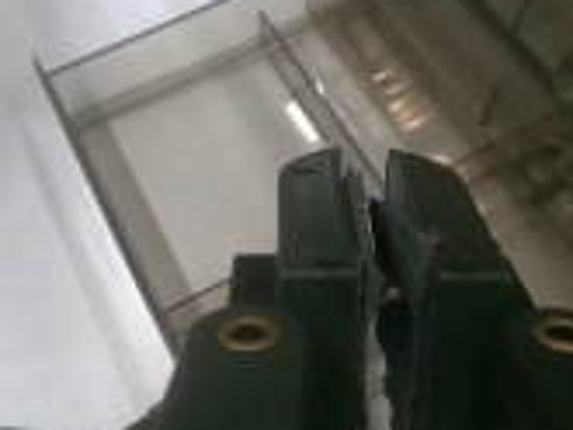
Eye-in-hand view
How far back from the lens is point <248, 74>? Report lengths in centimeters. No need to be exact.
It's roughly 23 cm from the lens.
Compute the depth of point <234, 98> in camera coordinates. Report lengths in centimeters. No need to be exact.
Maybe 23 cm.
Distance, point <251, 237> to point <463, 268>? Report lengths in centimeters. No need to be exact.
They're about 13 cm apart.
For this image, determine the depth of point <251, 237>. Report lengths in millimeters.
Looks like 208 mm.
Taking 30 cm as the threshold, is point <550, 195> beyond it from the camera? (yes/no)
no
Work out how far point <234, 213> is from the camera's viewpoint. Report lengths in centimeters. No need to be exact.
21 cm.
